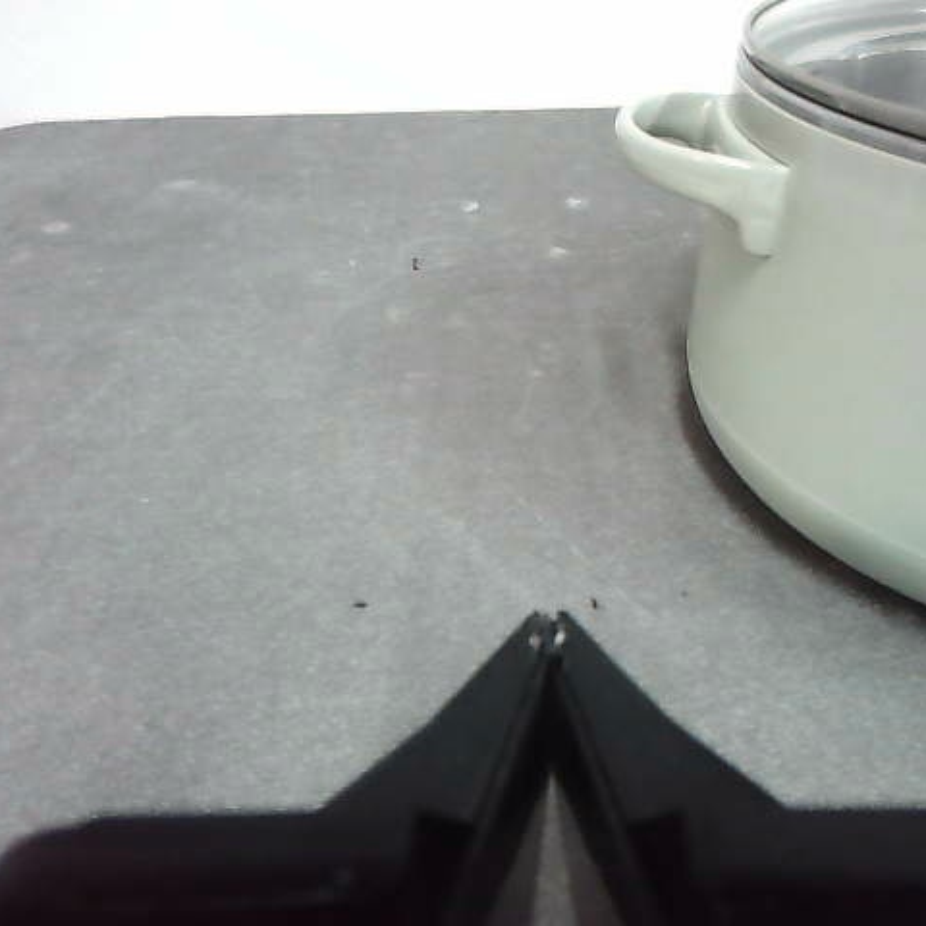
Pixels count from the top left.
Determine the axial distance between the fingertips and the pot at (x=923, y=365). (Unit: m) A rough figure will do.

about 0.09m

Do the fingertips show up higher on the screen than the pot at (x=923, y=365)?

no

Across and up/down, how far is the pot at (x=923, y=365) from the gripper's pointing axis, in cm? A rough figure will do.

9cm right, then 2cm up

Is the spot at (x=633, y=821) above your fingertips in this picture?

no

